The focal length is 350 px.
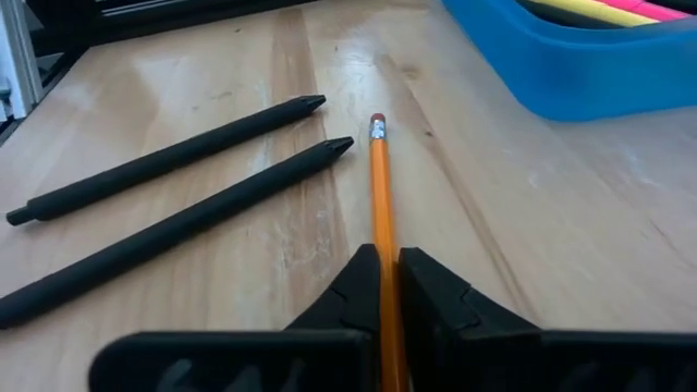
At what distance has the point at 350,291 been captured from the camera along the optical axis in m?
0.074

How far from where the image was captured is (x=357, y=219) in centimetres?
13.4

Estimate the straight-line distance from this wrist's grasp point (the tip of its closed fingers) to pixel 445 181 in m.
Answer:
0.051

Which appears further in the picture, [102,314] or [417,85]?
[417,85]

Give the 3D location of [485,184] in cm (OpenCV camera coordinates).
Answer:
(5.4, -0.6, 14.1)

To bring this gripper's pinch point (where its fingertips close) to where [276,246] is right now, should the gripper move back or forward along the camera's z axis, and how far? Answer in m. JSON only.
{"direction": "forward", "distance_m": 0.020}

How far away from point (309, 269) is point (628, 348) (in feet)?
0.316

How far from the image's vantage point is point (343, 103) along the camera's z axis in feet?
0.619

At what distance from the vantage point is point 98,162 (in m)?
0.175

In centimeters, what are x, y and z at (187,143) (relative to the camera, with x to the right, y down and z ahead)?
(-7.6, -2.6, 16.4)

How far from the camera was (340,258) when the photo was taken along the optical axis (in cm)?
12.3

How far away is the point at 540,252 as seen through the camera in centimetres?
11.8

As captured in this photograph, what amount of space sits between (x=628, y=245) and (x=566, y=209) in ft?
0.070

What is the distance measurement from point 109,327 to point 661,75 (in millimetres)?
226

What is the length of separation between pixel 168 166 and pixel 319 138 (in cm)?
7.1

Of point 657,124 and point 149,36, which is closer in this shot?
point 657,124

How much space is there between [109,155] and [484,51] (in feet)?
0.705

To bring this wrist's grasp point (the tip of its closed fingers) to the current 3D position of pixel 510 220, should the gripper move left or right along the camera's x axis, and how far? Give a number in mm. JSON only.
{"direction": "right", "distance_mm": 47}

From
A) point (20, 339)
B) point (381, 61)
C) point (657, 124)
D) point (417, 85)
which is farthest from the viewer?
point (381, 61)

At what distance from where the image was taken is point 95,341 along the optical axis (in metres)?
0.112

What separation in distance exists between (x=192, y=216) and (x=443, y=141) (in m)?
0.111

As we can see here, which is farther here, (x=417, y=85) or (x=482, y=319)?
(x=417, y=85)

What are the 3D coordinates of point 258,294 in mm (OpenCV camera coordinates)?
(-30, 32, 117)

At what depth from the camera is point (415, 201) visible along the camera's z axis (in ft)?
0.453

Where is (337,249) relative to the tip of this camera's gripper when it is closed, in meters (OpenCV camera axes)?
(-0.015, 0.000, 0.016)

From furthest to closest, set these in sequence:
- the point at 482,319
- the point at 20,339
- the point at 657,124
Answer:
the point at 657,124 → the point at 20,339 → the point at 482,319

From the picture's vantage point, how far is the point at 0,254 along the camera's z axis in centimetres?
14.0
